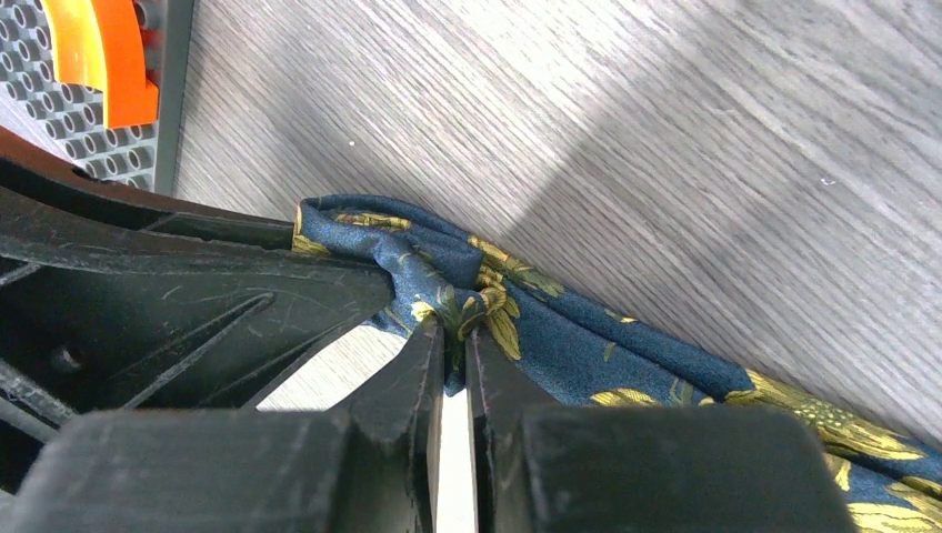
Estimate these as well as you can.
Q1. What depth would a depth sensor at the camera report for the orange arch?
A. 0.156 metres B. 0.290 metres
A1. A

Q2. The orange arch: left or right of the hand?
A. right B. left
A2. B

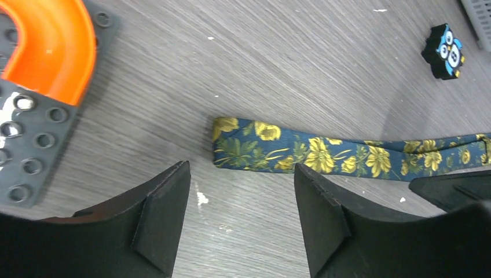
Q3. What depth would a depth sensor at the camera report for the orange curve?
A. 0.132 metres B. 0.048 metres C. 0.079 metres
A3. A

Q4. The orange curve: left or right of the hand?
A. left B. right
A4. A

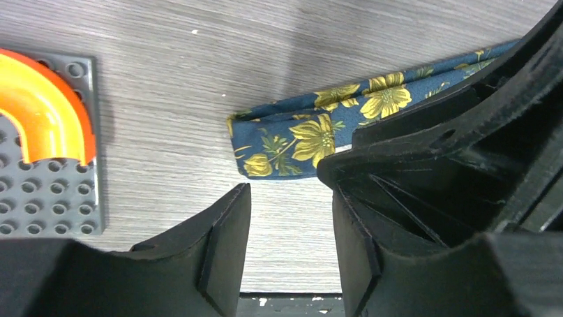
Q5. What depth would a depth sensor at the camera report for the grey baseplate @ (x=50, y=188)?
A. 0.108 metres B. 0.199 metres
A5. B

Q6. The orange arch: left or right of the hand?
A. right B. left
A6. B

